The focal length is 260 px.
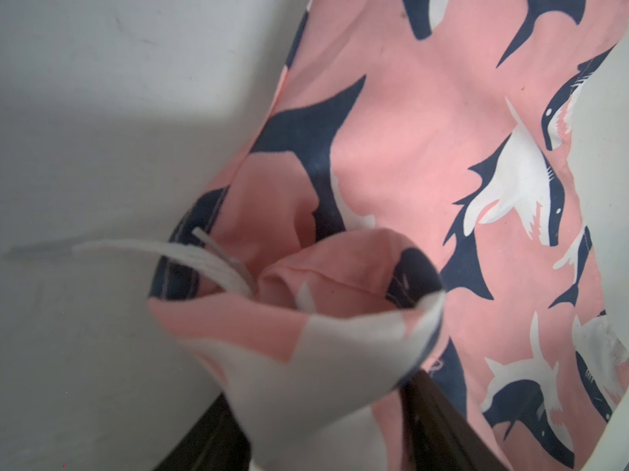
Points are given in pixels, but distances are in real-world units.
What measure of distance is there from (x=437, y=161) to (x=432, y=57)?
0.04m

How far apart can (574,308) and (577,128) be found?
14.2 centimetres

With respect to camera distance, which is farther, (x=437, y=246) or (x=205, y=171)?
(x=437, y=246)

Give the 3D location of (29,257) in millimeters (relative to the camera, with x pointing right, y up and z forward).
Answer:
(-71, -5, 72)

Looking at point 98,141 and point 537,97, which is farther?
point 537,97

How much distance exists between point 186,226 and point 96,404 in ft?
0.17

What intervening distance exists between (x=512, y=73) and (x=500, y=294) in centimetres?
12.6

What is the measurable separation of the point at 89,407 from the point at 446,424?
0.320 ft

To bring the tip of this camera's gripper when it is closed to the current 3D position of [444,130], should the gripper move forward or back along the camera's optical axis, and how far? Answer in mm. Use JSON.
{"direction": "forward", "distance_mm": 24}

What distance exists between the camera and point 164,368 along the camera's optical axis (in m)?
0.09

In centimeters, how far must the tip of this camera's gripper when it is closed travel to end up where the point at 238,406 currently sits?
4.5

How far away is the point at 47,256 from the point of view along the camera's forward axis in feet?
0.24

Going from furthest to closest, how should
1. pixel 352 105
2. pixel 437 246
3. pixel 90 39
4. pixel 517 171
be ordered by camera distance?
pixel 517 171 > pixel 437 246 > pixel 352 105 > pixel 90 39

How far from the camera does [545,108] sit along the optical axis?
0.557 ft

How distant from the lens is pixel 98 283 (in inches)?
3.08

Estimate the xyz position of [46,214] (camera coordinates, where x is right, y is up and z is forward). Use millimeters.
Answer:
(-67, 5, 72)

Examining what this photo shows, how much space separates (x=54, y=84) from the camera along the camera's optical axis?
0.228ft

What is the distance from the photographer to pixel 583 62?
0.617 ft

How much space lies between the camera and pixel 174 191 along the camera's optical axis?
83mm

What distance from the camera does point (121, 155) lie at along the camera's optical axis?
0.251 feet

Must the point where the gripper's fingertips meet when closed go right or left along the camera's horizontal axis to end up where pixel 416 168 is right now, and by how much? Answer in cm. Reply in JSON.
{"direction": "right", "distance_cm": 3.8}

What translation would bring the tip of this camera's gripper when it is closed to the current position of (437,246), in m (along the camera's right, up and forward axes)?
(0.055, 0.044, 0.033)

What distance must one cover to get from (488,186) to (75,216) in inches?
7.00

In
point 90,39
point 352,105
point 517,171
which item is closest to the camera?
point 90,39

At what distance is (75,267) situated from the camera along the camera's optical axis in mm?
76

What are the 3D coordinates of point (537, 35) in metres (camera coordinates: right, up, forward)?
(0.138, 0.115, 0.150)

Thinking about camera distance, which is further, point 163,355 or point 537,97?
point 537,97
